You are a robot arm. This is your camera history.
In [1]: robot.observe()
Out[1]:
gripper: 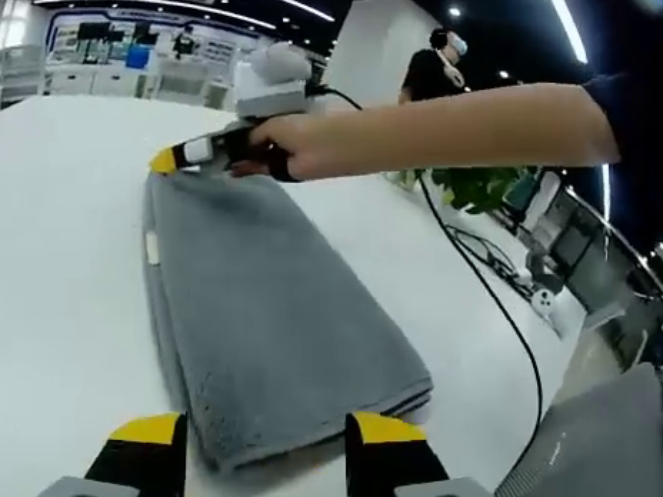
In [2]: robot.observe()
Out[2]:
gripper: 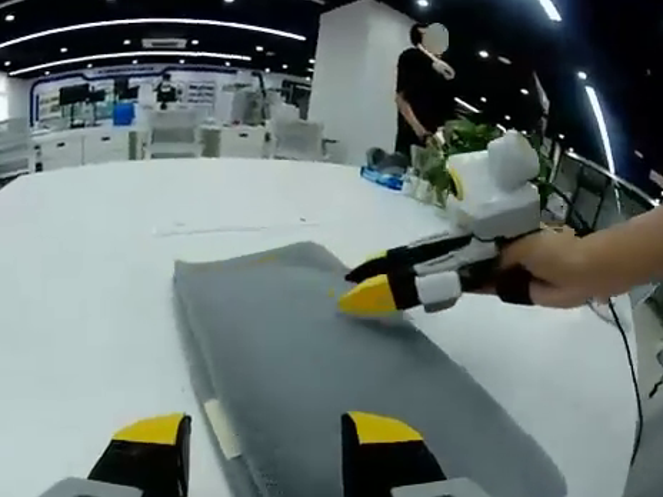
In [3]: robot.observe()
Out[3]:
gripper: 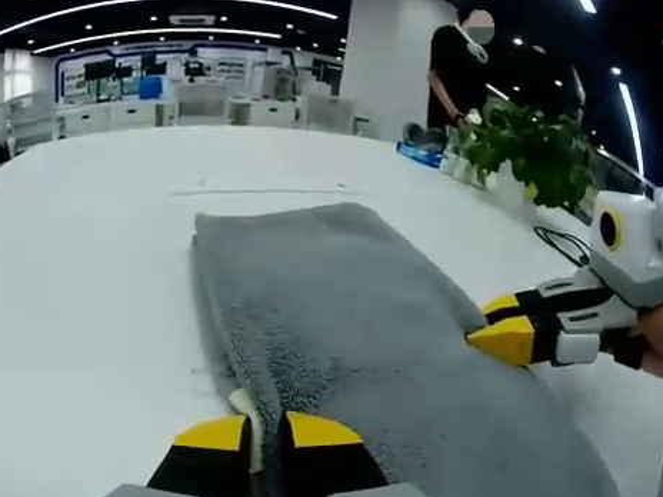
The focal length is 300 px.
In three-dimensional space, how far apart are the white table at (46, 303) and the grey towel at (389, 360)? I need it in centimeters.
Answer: Approx. 22.0cm.
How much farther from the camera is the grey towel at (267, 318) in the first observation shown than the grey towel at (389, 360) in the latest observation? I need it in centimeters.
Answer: 5.0cm.
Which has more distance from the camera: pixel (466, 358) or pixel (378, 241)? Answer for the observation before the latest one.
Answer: Pixel (378, 241).
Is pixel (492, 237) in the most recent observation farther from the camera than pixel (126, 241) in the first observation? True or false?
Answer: True.
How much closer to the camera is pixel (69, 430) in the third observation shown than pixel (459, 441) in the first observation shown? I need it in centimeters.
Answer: 11.8cm.
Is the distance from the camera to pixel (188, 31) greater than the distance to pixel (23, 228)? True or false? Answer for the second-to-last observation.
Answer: True.
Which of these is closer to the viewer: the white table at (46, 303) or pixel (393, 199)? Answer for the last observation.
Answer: The white table at (46, 303).
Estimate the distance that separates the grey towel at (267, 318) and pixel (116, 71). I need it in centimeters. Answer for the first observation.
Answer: Approx. 272.3cm.
